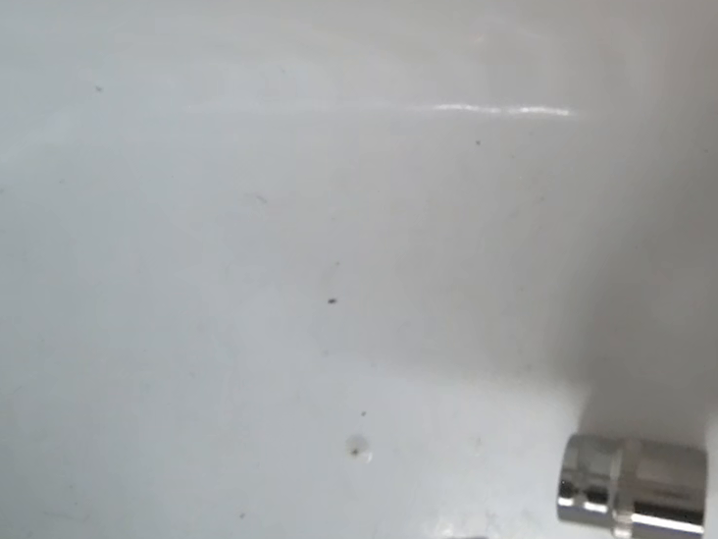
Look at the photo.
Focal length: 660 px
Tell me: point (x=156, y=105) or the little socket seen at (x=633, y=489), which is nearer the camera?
That's the little socket seen at (x=633, y=489).
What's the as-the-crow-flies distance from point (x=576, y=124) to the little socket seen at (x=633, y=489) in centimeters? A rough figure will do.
6 cm
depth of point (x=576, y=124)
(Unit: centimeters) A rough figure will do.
It's about 11 cm away.
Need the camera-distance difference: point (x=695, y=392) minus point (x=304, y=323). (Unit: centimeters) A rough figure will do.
My estimate is -3 cm.
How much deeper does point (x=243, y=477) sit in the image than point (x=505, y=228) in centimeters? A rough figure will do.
Looks like 4 cm.
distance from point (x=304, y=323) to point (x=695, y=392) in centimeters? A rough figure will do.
Roughly 8 cm.
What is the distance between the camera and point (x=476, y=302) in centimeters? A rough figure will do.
I'd estimate 13 cm.
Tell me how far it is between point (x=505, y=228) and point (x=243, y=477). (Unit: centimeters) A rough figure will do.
I'd say 8 cm.
